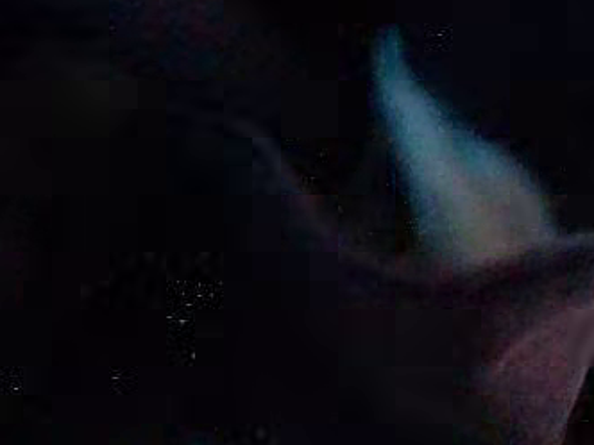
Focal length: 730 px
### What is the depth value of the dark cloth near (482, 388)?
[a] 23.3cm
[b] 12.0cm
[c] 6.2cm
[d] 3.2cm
c

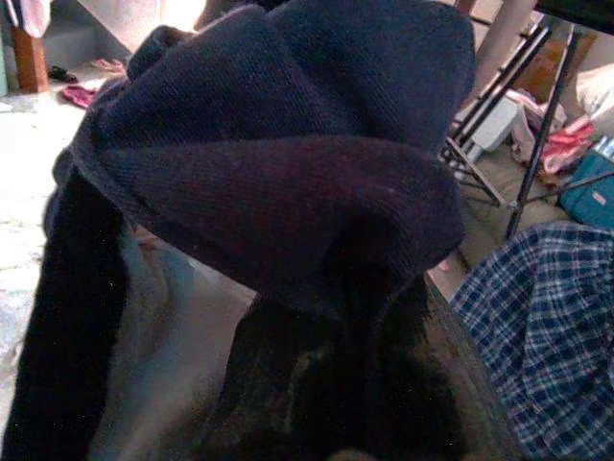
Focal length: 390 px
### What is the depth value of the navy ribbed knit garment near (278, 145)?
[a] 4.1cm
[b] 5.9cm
b

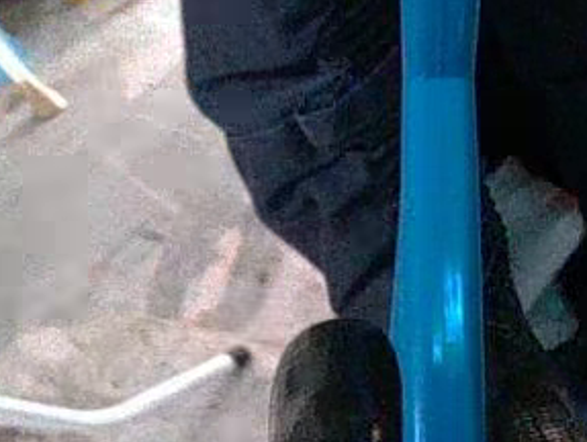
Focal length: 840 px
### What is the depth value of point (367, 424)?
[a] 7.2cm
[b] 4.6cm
a

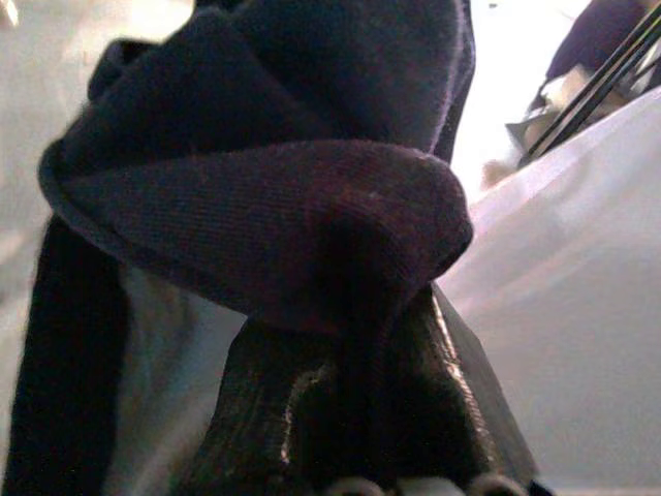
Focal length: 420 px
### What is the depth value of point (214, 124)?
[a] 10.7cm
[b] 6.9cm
b

